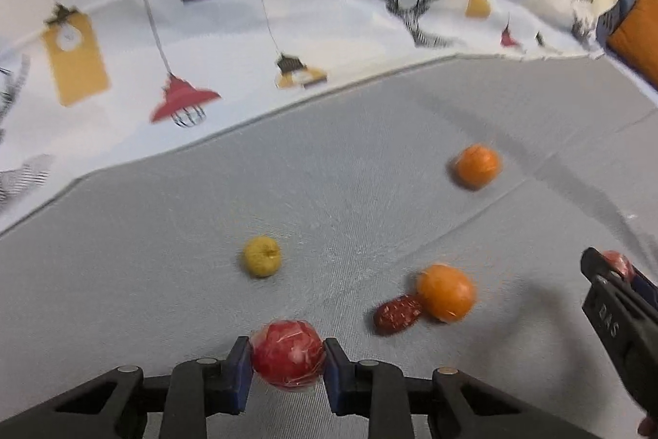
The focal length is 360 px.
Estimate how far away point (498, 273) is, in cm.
24.0
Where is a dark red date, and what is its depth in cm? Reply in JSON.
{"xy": [398, 313], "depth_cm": 21.7}
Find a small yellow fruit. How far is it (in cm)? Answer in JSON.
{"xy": [261, 256], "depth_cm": 23.8}
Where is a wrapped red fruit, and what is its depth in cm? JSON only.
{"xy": [288, 354], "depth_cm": 13.4}
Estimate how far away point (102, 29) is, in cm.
31.1
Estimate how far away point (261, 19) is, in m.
0.378
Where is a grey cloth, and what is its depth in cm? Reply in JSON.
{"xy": [349, 207], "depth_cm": 28.0}
